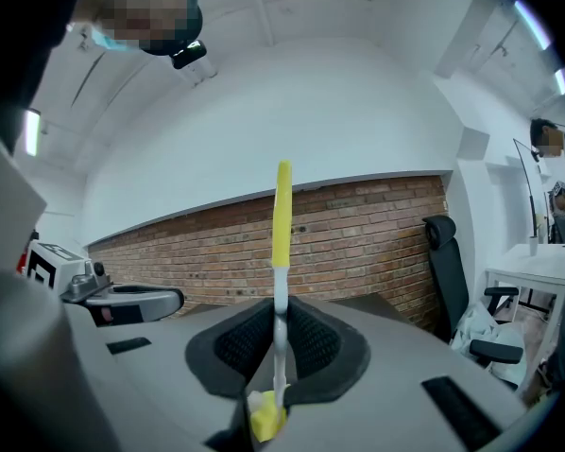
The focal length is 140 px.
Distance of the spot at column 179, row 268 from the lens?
approx. 37.8 inches
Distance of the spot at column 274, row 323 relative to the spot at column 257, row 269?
approx. 31.5 inches
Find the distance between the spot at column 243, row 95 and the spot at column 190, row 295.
approx. 60.8 inches
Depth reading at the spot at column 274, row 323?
approx. 3.9 inches
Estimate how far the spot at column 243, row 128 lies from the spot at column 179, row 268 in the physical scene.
approx. 43.8 inches
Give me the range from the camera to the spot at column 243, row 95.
approx. 31.8 inches
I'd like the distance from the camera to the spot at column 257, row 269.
approx. 33.8 inches
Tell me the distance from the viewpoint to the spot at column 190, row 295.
approx. 36.5 inches
